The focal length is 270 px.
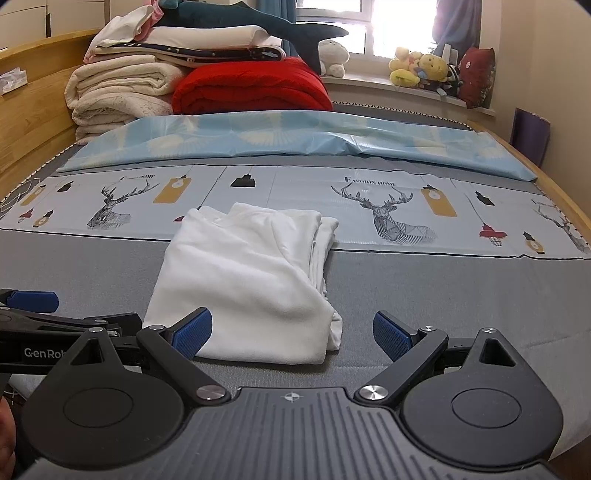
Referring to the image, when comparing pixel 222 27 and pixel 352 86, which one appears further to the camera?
pixel 352 86

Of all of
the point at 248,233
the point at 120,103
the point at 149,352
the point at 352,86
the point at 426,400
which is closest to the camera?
the point at 426,400

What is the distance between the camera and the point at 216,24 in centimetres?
83.5

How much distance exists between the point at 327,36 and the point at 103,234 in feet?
3.305

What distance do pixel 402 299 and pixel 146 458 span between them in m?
0.381

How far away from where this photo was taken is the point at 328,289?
0.384m

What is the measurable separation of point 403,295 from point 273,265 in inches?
7.58

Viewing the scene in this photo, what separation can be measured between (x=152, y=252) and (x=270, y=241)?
0.225 meters

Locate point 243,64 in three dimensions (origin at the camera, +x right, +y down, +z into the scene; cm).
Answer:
(-17.8, -66.4, 82.8)

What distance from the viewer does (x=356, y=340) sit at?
12.61 inches

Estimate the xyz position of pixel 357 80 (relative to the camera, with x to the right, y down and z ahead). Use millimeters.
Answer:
(334, -867, 1210)

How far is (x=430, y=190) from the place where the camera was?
620 mm

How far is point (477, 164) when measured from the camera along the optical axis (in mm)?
738

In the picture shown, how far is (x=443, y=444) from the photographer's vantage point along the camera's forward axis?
0.038 metres

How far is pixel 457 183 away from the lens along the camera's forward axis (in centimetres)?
65.7

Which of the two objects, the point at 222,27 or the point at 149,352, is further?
the point at 222,27

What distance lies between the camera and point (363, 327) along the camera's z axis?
335 millimetres

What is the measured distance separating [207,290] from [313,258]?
141 mm

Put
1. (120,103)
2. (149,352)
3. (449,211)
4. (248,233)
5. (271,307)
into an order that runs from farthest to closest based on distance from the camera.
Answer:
(120,103), (449,211), (248,233), (271,307), (149,352)

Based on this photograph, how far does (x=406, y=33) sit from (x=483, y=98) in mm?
1012

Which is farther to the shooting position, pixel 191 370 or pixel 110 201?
pixel 110 201

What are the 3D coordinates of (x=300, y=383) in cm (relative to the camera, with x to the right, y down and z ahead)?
(0.9, 14.8, 27.8)

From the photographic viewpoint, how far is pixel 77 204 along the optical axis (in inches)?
23.04
